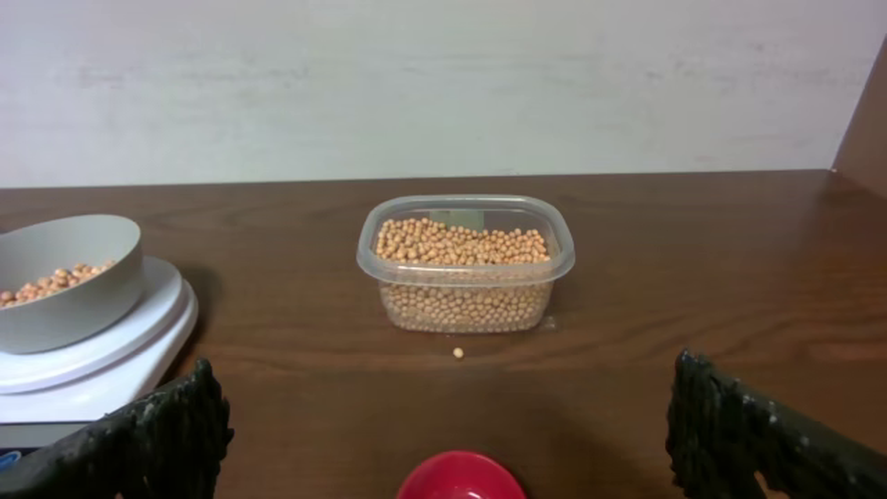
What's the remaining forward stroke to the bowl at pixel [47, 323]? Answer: 5.9 inches
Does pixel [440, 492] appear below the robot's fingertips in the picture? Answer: yes
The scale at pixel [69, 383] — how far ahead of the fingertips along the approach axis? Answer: 5.9 inches
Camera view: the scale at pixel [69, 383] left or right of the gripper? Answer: left
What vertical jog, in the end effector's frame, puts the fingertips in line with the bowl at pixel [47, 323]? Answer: 3.2 inches down
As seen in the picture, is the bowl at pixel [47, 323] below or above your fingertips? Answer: above
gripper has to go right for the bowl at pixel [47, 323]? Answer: no
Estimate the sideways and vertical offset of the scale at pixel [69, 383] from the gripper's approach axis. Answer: 9.4 inches left, 5.0 inches down
